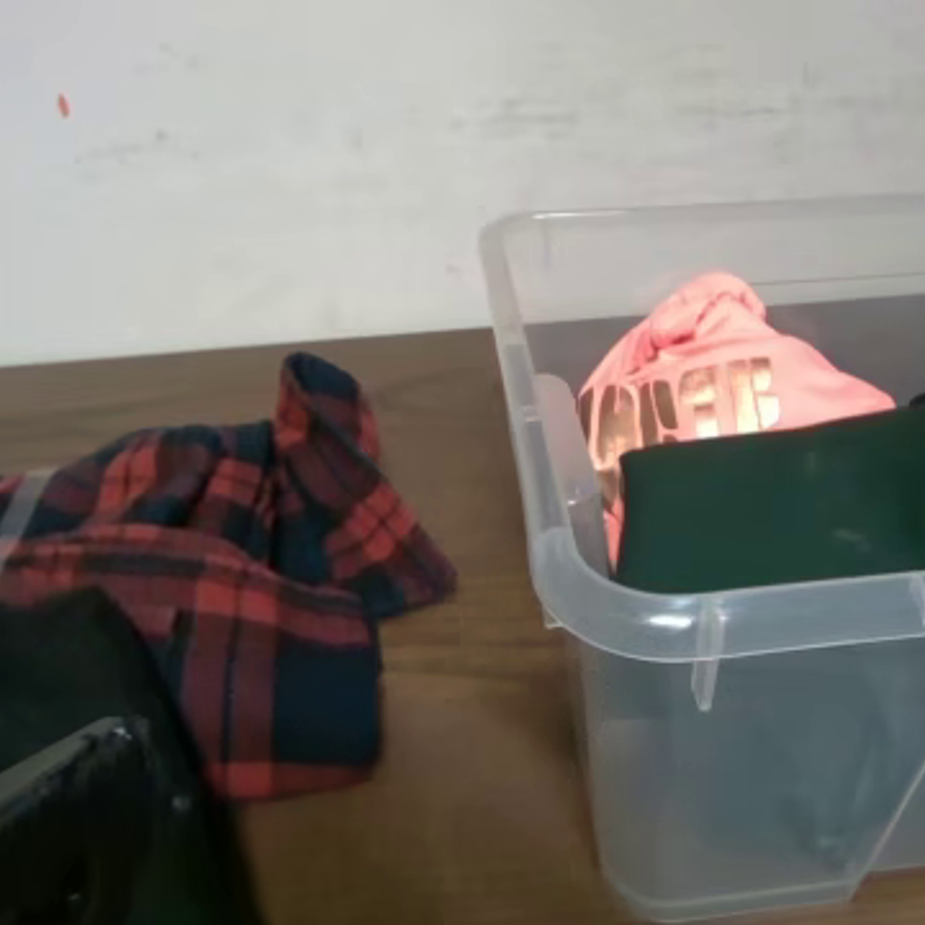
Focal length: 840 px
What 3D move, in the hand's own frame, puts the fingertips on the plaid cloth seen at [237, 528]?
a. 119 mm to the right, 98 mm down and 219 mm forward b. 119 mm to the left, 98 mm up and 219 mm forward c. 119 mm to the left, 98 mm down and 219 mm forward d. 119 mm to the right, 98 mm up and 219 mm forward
c
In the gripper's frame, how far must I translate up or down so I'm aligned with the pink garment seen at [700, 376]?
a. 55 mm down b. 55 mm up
a
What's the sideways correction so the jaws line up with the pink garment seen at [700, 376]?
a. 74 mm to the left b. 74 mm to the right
b
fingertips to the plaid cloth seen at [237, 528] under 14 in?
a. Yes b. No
a
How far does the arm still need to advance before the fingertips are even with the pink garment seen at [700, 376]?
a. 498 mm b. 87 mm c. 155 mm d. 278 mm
d
